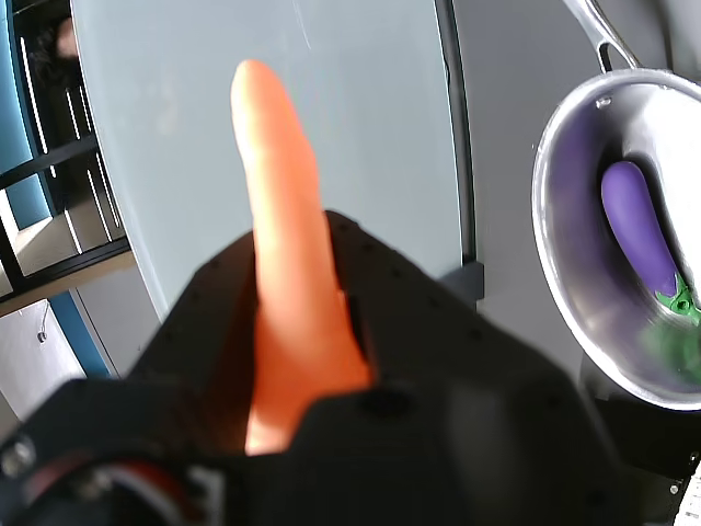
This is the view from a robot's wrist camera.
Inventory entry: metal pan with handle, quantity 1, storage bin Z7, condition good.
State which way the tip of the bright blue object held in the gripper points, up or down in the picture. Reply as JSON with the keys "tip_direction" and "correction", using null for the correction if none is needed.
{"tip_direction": "up", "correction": "The object held in the gripper is orange, not bright blue."}
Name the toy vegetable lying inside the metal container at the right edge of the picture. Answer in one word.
Eggplant
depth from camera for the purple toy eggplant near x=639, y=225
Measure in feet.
1 foot
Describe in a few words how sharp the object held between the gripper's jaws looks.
Blurry and out of focus
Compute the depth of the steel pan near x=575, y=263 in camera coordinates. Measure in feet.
1 foot
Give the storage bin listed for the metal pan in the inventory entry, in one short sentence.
The metal pan is listed in storage bin Z7.
